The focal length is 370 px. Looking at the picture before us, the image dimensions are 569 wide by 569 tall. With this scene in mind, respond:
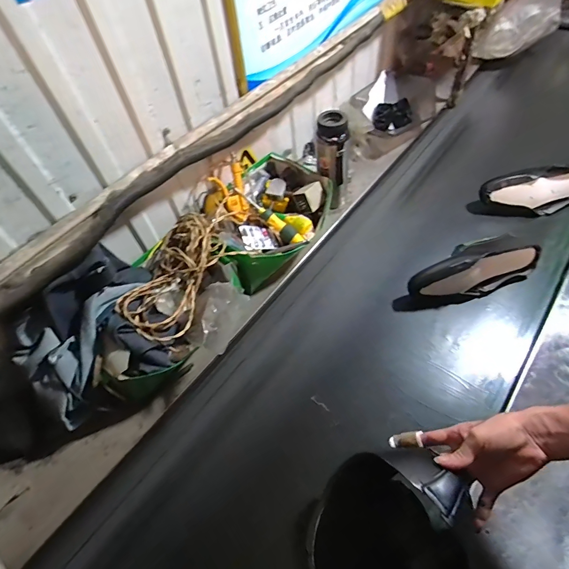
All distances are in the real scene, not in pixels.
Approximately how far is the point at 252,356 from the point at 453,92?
3.602ft

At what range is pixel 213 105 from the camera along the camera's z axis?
76.8 cm

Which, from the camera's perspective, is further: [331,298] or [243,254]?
[331,298]

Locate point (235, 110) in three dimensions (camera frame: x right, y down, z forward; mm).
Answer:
(-105, -370, 789)

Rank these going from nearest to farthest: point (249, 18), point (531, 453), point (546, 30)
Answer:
point (531, 453) → point (249, 18) → point (546, 30)

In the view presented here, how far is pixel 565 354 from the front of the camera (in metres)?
0.702

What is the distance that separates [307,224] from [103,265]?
1.491 feet

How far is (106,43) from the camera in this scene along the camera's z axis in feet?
1.786

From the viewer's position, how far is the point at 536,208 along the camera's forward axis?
97.7cm

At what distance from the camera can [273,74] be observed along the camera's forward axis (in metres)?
0.830

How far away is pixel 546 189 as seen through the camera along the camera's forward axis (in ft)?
3.169

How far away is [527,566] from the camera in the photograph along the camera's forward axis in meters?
0.530

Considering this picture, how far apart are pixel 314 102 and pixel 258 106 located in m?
0.324

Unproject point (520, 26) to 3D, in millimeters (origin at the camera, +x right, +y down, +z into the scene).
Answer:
(775, -847, 1218)

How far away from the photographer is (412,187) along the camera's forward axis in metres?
1.158

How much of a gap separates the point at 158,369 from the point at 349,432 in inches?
14.53

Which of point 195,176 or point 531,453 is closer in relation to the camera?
point 531,453

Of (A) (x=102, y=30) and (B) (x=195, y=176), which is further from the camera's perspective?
(B) (x=195, y=176)

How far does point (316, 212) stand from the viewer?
94.1 cm

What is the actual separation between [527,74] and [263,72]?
3.963ft

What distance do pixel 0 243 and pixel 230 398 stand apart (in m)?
0.484

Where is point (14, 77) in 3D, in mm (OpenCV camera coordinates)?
(-343, -263, 471)

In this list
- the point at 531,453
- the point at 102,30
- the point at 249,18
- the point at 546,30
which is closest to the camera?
the point at 531,453
